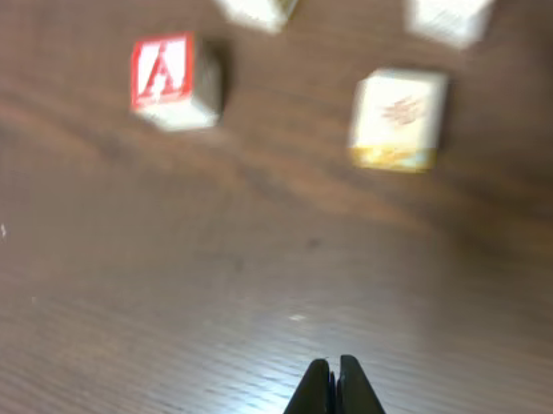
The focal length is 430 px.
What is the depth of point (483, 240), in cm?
19.2
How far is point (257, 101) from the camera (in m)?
0.220
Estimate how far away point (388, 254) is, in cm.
19.9
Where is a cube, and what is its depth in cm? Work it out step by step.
Pixel: (175, 64)
Endpoints: (175, 35), (175, 129)
Span in pixels = 129 - 35 = 94 px
Real span ~ 4.5 cm
Depth = focal length * real span / span in pixels = 430 * 4.5 / 94 = 20.6 cm
